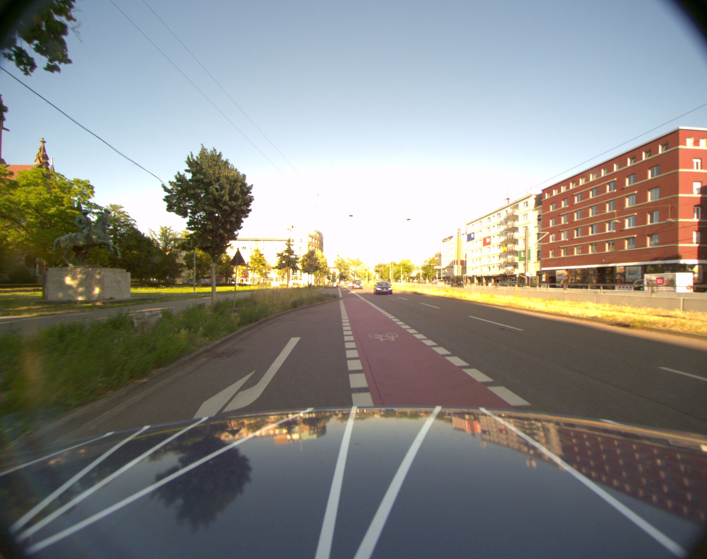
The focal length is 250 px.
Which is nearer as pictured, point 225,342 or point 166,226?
point 225,342

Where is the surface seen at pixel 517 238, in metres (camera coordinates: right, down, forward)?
(38.84, -10.53, 59.44)

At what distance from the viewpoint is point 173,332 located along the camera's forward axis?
22.0 feet

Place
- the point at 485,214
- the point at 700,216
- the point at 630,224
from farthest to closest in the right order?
the point at 485,214, the point at 630,224, the point at 700,216

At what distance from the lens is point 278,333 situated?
7.98 metres

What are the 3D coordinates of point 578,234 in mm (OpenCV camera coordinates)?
(39793, -8496, 44234)

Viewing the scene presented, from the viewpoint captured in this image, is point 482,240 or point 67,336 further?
point 482,240

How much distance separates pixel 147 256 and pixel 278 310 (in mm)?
50300

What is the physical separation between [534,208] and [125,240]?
81.2 metres

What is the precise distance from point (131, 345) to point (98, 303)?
10.8 m

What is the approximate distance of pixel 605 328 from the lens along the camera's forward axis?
7.64 m

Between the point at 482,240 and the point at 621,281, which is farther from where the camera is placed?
the point at 482,240

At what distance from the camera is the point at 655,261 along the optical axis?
33210 millimetres

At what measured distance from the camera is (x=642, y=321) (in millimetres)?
8457

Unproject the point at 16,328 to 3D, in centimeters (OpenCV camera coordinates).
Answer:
(-999, 136, 733)

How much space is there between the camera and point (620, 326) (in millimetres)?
7450

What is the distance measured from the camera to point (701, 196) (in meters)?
31.2

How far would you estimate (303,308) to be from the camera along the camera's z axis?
1429cm

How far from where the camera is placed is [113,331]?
6.50 metres

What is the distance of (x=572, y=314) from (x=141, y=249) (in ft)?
202

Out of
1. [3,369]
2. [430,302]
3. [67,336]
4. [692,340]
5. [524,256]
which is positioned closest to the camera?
[3,369]

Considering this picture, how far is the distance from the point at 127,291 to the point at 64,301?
2.46 metres

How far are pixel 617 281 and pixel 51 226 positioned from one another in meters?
78.6
